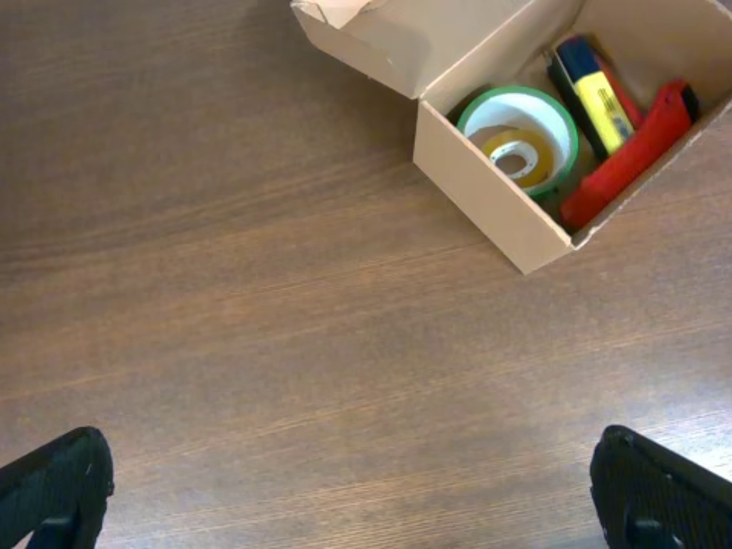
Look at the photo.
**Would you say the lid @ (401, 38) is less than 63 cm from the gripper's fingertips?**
yes

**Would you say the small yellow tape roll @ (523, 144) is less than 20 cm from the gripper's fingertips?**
no

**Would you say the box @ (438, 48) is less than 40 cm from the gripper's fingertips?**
yes

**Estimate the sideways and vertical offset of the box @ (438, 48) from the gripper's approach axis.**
right 5.4 cm; up 6.4 cm

